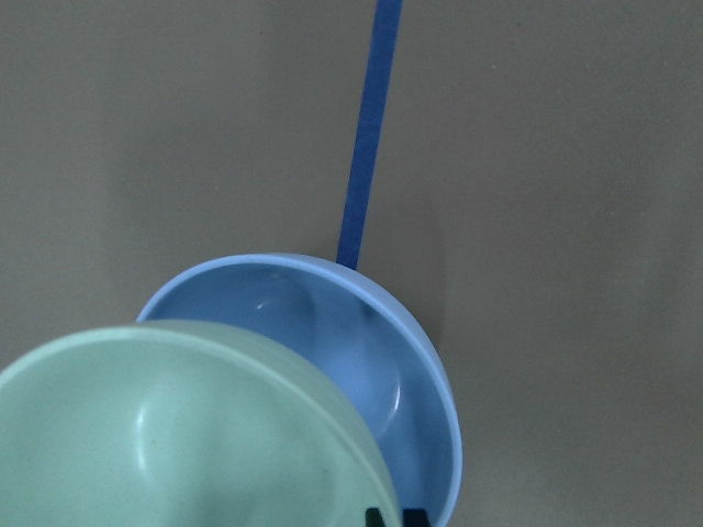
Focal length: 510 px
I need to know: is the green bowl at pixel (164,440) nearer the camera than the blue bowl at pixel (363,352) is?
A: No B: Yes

B

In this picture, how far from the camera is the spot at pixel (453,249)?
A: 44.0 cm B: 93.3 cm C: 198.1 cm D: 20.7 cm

D

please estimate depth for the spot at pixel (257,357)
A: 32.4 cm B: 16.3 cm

B

